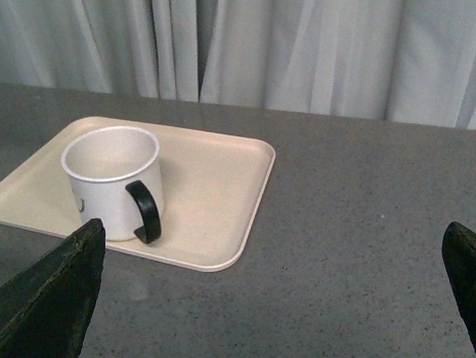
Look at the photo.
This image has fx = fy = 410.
Before I do anything, I need to know how wide the mug at (107, 182) is. Roughly is fine.
Answer: 0.08m.
Along its longest axis, how long is the mug at (107, 182)? Roughly is fine.
Answer: 0.12m.
Say the depth of the handle at (144, 211). Roughly is fine.
Answer: 0.37m.
How far off is the plate at (220, 198) from whoever took this picture? Roughly is fine.
Answer: 0.48m.
Give the 3D distance separating the mug at (107, 182) and the plate at (220, 198). Roughly is fine.
Answer: 0.14m.
